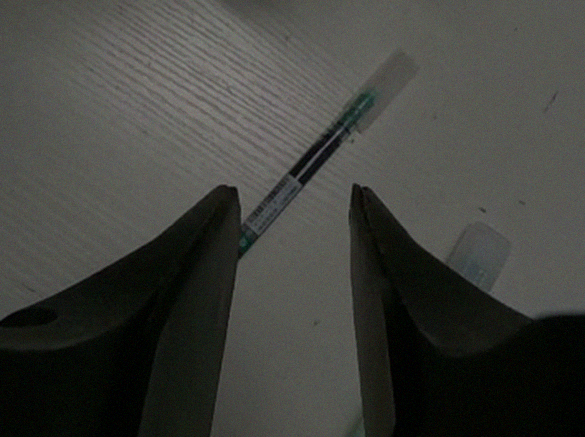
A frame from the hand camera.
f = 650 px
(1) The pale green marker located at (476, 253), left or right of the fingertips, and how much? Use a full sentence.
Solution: In the left-right direction, the pale green marker located at (476, 253) is displaced from the claw by 81 millimetres right.
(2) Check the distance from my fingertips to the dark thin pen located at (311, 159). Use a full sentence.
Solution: From the fingertips, the distance to the dark thin pen located at (311, 159) comes to 152 millimetres.
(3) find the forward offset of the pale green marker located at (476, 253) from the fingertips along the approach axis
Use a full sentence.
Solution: The along-axis distance from the fingertips to the pale green marker located at (476, 253) works out to 71 millimetres.
